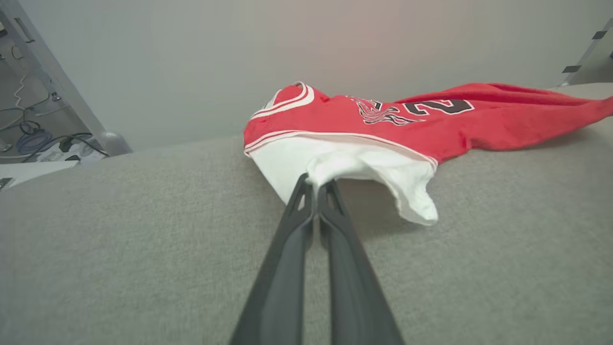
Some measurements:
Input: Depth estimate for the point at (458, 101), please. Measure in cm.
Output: roughly 26.8 cm
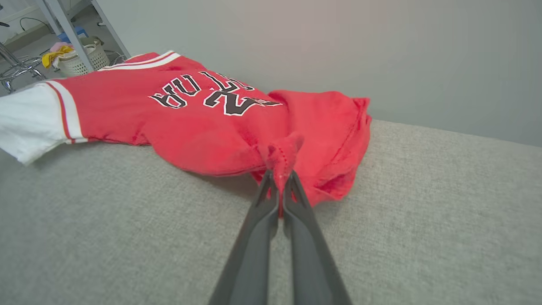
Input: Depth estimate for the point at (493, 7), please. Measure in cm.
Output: roughly 24.8 cm
